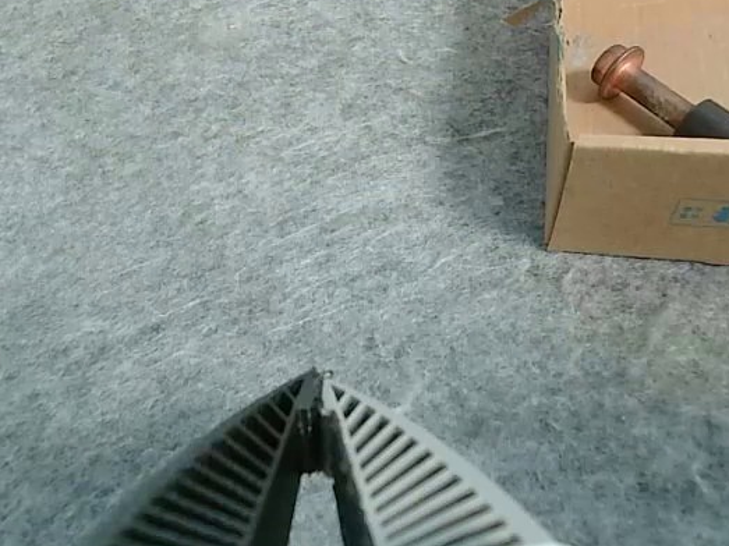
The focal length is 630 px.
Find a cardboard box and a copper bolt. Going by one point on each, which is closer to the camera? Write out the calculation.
Cardboard box: at (714, 20), depth ≈ 25.5 cm
Copper bolt: at (618, 74), depth ≈ 22.8 cm
Compare the depths: 22.8 < 25.5
Answer: copper bolt
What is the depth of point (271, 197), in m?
0.240
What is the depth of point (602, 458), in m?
0.173
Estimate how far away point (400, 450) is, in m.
0.103
